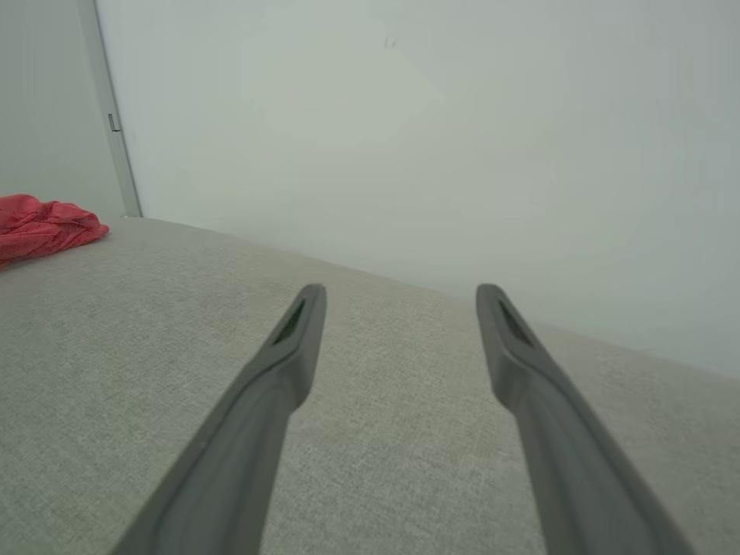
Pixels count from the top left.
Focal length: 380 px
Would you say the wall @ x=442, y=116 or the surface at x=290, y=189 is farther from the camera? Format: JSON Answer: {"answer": "surface at x=290, y=189"}
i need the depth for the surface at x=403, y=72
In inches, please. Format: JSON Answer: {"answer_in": 19.5}
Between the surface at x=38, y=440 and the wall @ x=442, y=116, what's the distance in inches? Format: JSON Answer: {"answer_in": 19.6}
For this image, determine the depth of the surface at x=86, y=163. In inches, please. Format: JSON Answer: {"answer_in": 31.7}
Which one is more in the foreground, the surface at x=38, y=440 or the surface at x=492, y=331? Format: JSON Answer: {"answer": "surface at x=492, y=331"}
